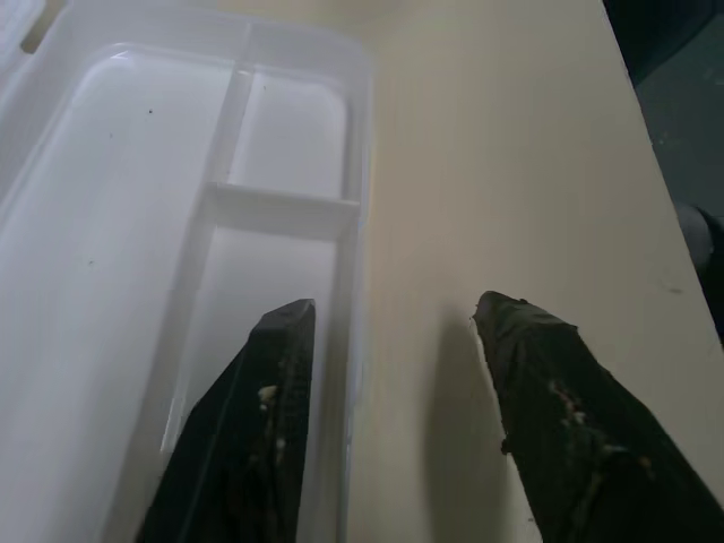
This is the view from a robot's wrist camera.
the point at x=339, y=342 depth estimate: 10.8 cm
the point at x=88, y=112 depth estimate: 12.5 cm
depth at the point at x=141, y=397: 9.4 cm
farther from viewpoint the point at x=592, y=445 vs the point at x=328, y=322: the point at x=328, y=322
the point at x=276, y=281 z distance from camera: 11.2 cm
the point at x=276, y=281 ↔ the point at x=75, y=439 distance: 5.3 cm
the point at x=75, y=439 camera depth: 8.8 cm
